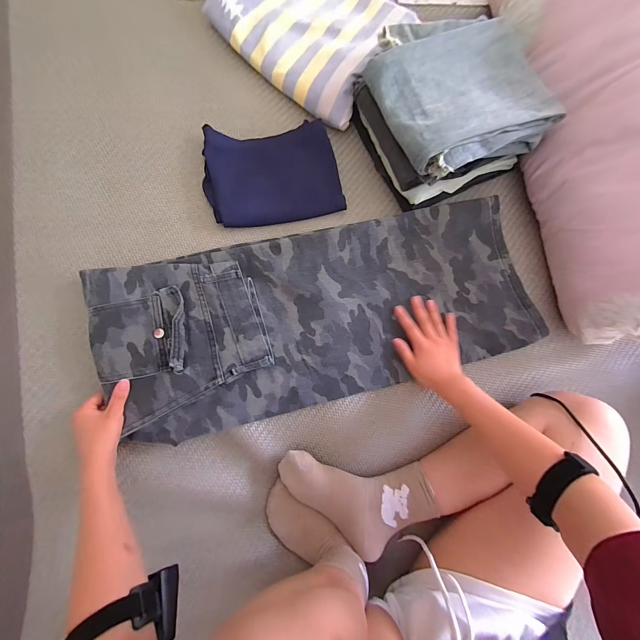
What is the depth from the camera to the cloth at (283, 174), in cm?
49.1
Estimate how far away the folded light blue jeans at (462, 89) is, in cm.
44.8
